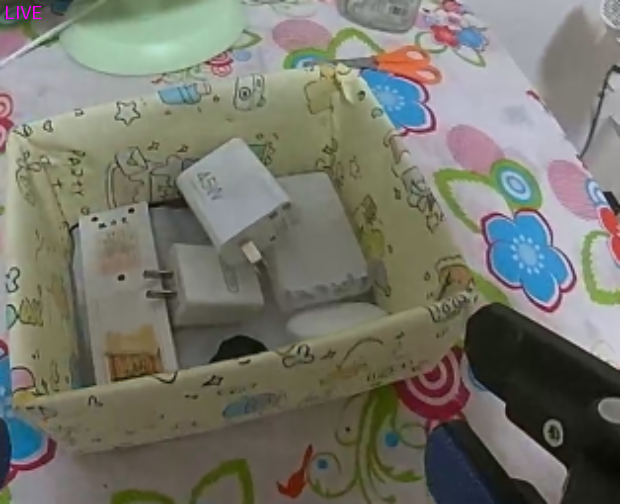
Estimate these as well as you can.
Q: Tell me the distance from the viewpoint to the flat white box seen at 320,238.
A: Maybe 29.5cm.
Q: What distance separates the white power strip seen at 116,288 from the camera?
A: Somewhere near 26.7cm.
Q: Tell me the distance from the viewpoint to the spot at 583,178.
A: I'd say 42.4cm.
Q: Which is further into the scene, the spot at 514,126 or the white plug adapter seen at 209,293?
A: The spot at 514,126.
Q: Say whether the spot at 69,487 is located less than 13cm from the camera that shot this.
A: No
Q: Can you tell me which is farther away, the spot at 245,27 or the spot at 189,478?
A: Farther: the spot at 245,27
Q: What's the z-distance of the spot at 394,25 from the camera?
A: The depth is 47.4cm.
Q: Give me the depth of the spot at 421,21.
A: It's 51.0cm away.
